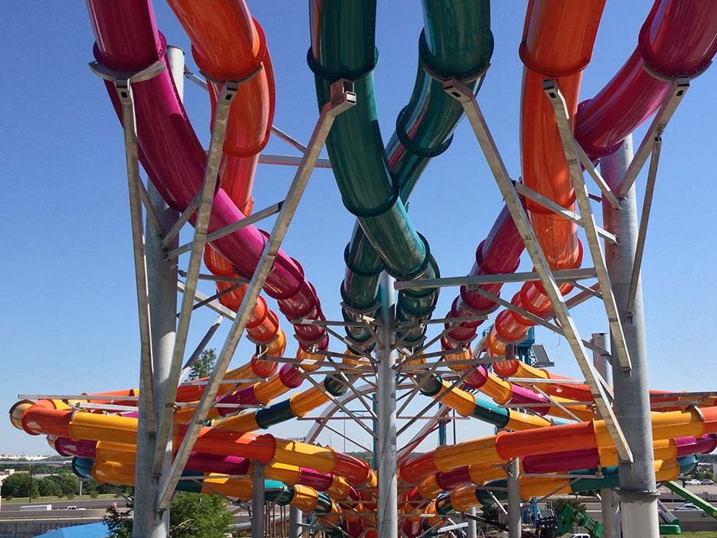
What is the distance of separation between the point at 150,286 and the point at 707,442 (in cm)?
1048

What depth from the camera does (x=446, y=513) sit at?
1963 cm

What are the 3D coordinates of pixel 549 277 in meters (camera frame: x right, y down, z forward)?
(1.71, 0.08, 6.54)

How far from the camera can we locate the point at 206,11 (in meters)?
4.89

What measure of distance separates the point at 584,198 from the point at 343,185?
2.11 meters

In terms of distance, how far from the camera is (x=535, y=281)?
33.4 feet

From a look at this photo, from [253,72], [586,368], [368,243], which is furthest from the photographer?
[368,243]

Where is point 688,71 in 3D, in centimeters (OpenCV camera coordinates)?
(244, -146, 540)

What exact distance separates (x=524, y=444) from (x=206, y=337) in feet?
21.7

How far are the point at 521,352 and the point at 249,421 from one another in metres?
20.0

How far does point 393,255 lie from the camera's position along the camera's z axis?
8.56m

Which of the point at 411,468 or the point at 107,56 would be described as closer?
the point at 107,56

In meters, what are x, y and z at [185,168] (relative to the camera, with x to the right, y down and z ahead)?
(-1.56, -0.91, 6.68)

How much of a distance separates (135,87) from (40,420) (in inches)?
360

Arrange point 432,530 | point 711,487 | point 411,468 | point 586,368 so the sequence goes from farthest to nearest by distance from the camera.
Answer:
point 711,487
point 432,530
point 411,468
point 586,368

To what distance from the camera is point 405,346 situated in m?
15.0

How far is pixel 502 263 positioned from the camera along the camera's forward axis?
9.41m

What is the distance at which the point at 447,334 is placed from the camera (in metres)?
13.8

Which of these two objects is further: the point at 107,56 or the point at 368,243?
the point at 368,243

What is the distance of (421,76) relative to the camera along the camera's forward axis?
22.0 feet

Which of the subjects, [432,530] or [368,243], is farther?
[432,530]

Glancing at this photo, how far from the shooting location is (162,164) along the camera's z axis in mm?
6621

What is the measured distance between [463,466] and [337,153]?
36.7 feet
